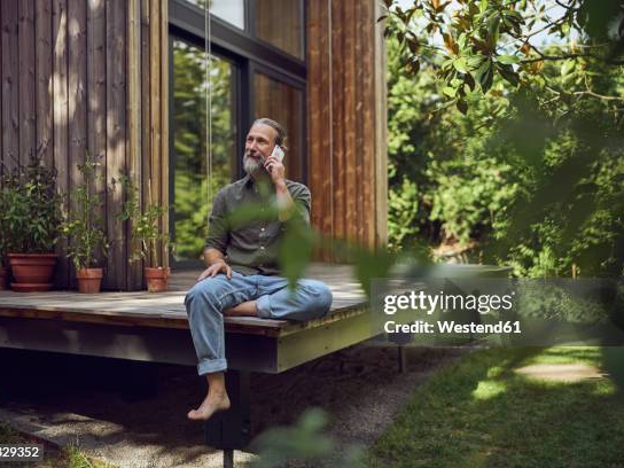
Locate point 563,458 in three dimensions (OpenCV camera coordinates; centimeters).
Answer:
(112, 100, 300)

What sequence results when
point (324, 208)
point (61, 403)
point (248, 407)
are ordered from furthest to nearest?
point (324, 208) > point (61, 403) > point (248, 407)

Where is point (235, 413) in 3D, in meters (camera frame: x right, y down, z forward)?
(-0.30, 0.71, 2.67)

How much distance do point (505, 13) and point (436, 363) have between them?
15.9 feet

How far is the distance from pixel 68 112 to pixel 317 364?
2.57m

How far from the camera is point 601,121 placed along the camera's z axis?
469 millimetres

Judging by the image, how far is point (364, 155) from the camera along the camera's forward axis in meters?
7.28

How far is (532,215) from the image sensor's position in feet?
1.55

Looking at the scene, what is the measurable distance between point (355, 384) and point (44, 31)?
3.11 metres

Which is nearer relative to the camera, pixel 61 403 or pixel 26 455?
pixel 26 455

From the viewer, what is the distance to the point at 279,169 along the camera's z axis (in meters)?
1.84

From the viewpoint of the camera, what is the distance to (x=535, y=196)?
0.47 metres

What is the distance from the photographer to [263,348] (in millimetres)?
2618

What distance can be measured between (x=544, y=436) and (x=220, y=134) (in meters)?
4.41

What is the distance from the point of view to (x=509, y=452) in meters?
3.07

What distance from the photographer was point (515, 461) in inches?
116

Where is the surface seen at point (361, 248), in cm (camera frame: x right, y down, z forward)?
(3, 1, 43)

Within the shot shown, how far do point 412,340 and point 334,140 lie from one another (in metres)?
3.10

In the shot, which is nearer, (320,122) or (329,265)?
(329,265)

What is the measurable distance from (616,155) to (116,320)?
8.79 feet

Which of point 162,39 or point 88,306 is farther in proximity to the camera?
point 162,39

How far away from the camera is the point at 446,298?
659 mm

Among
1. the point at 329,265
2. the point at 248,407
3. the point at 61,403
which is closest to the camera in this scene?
the point at 329,265
